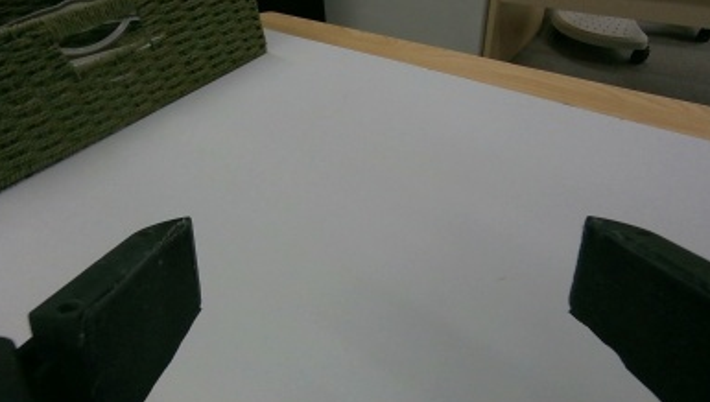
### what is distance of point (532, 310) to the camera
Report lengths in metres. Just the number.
0.239

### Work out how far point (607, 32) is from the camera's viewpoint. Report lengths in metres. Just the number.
1.600

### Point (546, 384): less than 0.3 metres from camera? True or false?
True.

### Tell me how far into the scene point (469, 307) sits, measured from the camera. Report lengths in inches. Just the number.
9.6

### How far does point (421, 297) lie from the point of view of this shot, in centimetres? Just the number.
25.1

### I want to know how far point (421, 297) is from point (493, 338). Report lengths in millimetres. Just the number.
47

